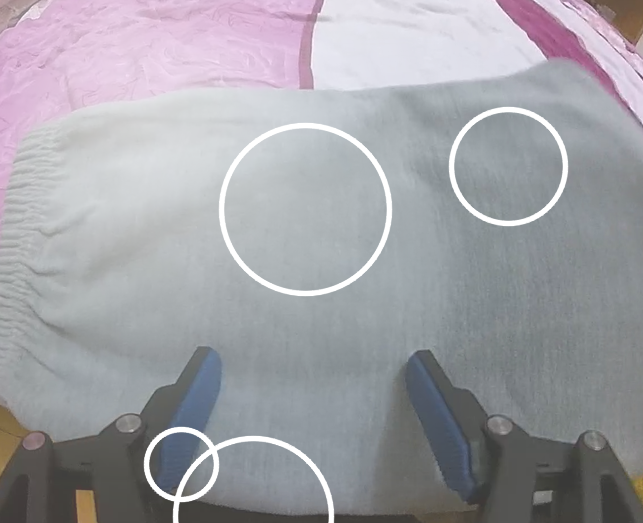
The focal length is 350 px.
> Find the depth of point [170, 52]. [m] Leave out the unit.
0.197
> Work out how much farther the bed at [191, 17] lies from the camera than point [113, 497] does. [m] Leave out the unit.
0.193
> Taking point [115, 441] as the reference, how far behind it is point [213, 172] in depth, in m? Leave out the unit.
0.059
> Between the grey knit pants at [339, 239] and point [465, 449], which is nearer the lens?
point [465, 449]
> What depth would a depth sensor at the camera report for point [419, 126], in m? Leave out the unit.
0.146
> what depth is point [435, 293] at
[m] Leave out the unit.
0.122
